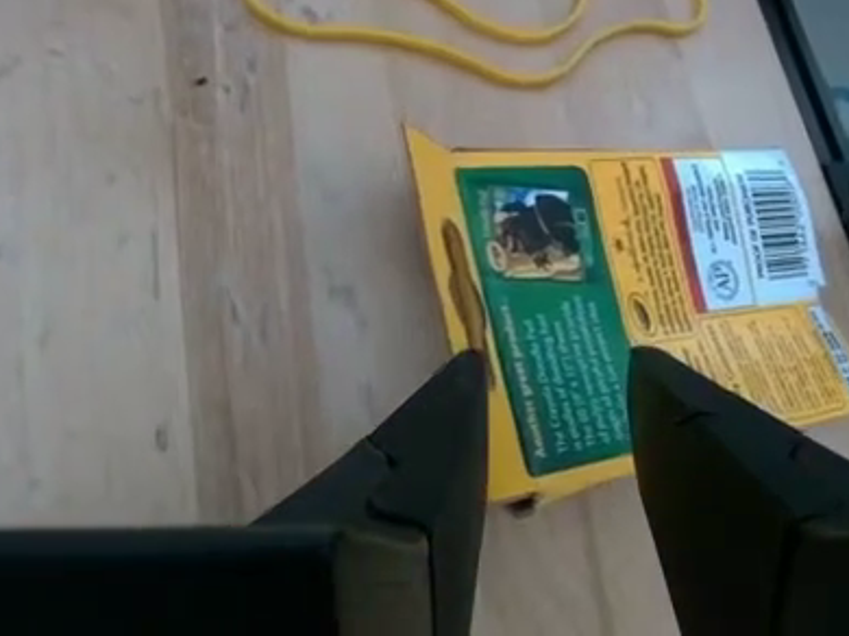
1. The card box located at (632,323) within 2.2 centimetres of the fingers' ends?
No
